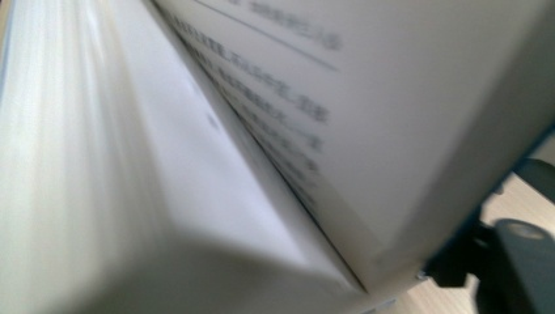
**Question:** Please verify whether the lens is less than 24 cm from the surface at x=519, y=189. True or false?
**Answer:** false

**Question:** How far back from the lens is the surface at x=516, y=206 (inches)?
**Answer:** 14.2 in

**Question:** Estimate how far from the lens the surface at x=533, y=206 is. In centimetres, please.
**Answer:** 37.3 cm

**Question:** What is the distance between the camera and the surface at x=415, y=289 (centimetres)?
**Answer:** 22.4 cm

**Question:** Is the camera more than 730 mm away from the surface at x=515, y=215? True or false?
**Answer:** false

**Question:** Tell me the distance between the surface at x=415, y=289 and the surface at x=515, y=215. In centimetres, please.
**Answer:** 22.0 cm

